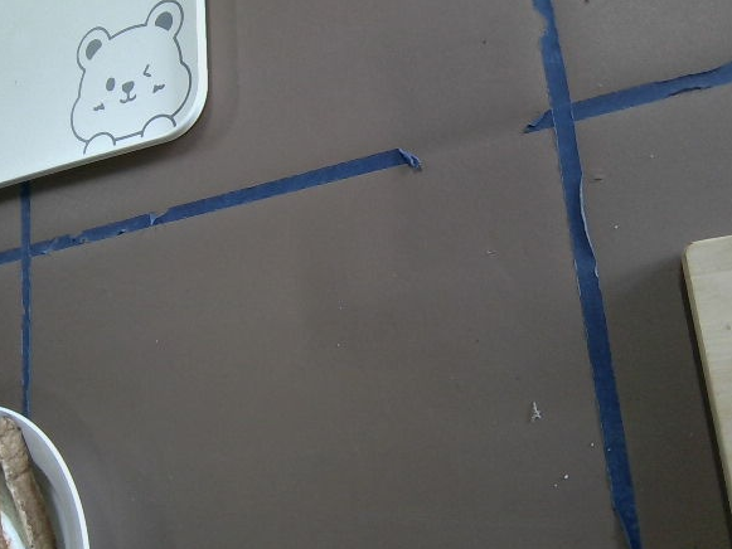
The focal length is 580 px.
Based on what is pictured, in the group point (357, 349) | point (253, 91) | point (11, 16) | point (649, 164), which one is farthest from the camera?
point (11, 16)

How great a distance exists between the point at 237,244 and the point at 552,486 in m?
0.230

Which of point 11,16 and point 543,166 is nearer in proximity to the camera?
point 543,166

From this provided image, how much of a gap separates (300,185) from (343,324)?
9.0 cm

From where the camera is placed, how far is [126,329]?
1.309ft

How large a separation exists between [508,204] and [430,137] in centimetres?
6.0

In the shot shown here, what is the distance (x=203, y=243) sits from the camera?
382mm

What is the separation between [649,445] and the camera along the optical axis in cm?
26.4

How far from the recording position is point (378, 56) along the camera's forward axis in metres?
0.348

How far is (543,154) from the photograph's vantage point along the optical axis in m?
0.301

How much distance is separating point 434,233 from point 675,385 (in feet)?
0.458

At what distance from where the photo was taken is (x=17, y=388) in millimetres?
433

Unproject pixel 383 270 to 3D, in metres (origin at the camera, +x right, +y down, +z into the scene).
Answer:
(0.010, -0.002, 0.329)

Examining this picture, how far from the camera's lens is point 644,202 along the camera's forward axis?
279 millimetres

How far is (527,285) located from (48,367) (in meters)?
0.341

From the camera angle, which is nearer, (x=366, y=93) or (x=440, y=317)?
(x=440, y=317)

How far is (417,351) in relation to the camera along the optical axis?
31.5 cm

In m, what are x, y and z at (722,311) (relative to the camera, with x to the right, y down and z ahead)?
(0.152, 0.016, 0.245)

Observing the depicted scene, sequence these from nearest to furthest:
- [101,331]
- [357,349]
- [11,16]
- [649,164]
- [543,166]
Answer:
[649,164] → [543,166] → [357,349] → [101,331] → [11,16]

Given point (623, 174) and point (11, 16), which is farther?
point (11, 16)

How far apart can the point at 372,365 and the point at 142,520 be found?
18.6cm

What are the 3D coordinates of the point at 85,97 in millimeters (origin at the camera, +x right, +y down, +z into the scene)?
(-211, -133, 443)

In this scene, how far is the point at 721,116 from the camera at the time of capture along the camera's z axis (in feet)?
0.886
